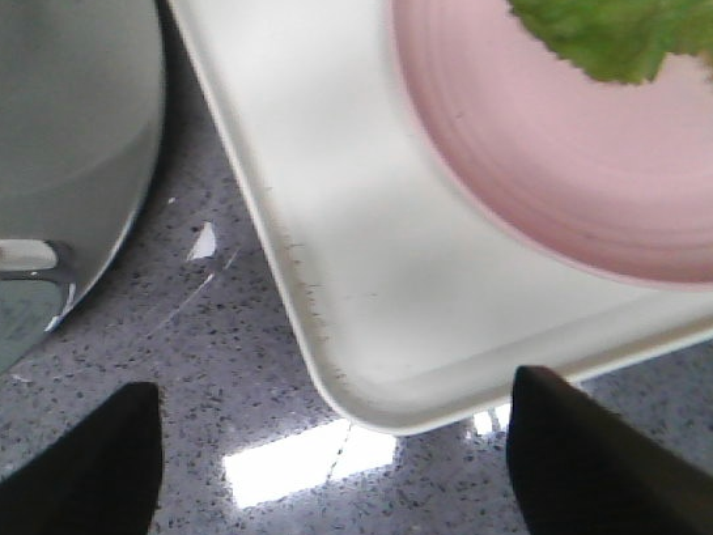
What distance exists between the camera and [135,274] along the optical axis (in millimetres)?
276

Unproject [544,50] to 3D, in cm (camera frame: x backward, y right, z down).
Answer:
(-25.7, 7.4, -8.5)

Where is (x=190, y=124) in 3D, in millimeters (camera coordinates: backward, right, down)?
(-275, -71, -61)

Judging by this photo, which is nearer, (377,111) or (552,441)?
(552,441)

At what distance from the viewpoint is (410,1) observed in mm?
263

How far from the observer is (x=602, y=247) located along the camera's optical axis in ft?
0.821

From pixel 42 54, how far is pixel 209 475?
176 millimetres

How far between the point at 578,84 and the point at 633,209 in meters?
0.053

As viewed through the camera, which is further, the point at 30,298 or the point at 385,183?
the point at 385,183

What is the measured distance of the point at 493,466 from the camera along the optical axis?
258 mm

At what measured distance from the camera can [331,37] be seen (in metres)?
0.266

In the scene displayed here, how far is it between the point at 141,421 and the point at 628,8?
22.3 centimetres

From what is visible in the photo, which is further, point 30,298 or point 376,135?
point 376,135

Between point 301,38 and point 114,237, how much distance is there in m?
0.111

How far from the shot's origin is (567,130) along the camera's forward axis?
25.5 cm

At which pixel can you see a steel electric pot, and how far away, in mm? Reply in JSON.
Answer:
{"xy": [34, 164], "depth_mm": 181}

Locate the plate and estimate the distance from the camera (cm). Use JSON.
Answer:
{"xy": [556, 178], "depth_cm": 25.4}

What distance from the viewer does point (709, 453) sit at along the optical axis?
25.1 cm

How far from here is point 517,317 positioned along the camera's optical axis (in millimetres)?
253
